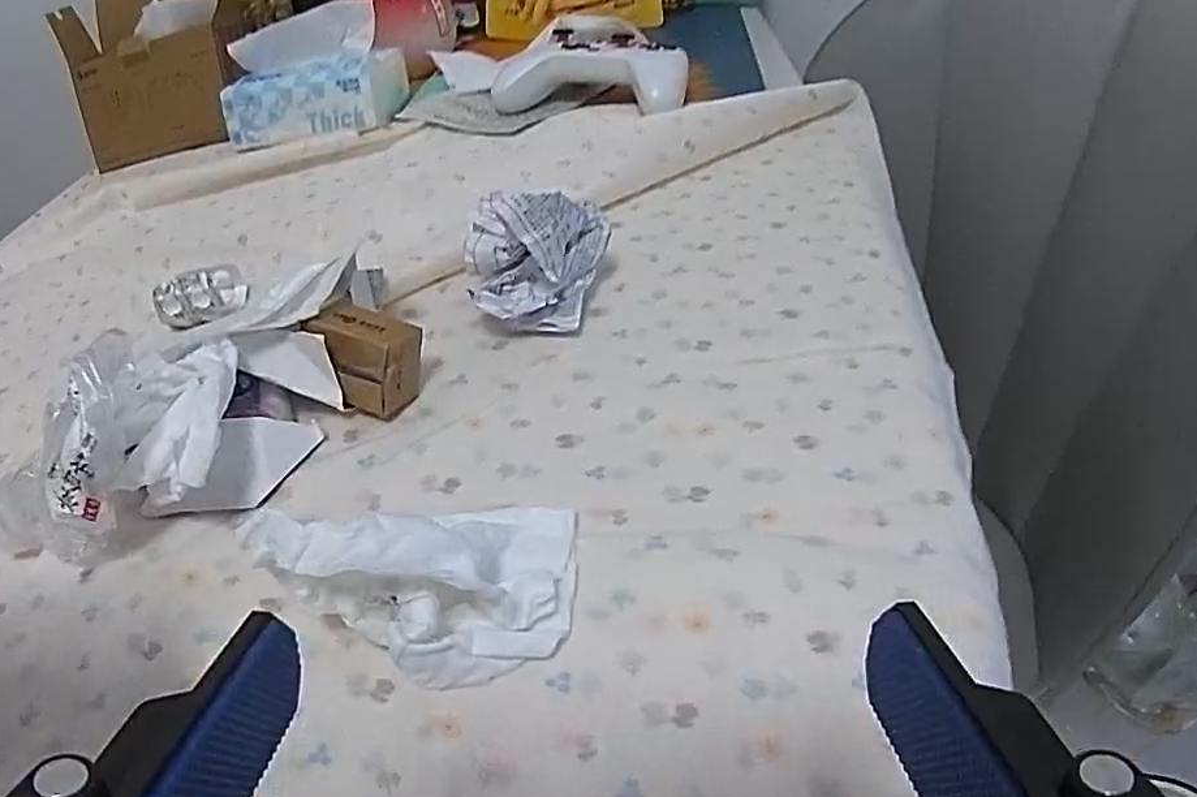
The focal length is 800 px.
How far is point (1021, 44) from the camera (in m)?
0.525
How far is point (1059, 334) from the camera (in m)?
0.535
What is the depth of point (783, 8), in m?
0.945
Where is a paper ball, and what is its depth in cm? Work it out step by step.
Pixel: (537, 263)
Opposite edges: (506, 330), (555, 191)
Apparent size = sqrt((555 - 506)^2 + (330 - 191)^2) = 147 px
True size: about 6.5 cm
Distance from the camera = focal length * true size / apparent size = 800 * 6.5 / 147 = 35.4 cm
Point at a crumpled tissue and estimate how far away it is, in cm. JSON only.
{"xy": [439, 569], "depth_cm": 21.5}
